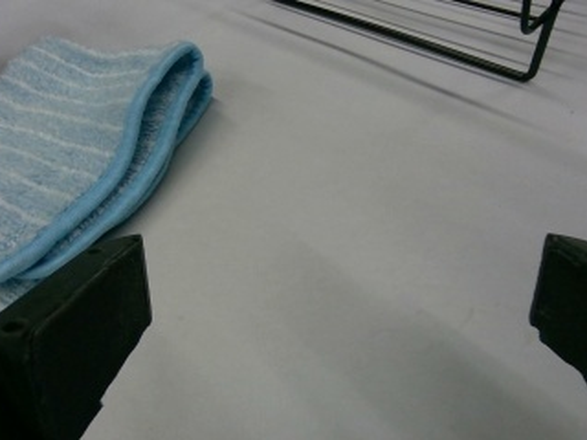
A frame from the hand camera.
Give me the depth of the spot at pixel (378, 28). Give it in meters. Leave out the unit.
0.245
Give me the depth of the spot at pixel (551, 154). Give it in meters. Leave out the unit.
0.167
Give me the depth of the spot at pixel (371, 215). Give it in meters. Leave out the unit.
0.167
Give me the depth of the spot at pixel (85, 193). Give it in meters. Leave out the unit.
0.176
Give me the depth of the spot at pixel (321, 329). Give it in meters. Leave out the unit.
0.142
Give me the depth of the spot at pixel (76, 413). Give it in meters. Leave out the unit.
0.066
